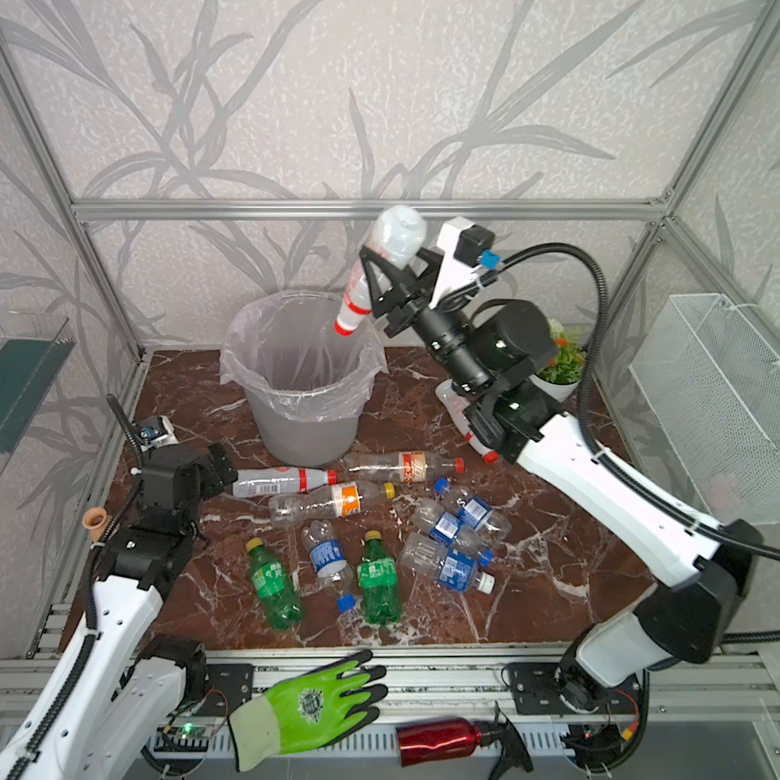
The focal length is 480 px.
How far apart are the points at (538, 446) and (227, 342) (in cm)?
57.2
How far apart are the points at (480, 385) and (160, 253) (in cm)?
81.9
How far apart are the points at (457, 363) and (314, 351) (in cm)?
52.6
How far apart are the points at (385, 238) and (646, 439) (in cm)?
87.3
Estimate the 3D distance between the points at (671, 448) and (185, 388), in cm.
100.3
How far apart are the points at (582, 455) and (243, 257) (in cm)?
82.8
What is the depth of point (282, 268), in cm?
109.1
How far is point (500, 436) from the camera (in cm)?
51.3
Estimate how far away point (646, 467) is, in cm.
106.2
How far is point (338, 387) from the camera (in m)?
0.789
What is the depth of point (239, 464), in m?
1.021
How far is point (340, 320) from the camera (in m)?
0.663
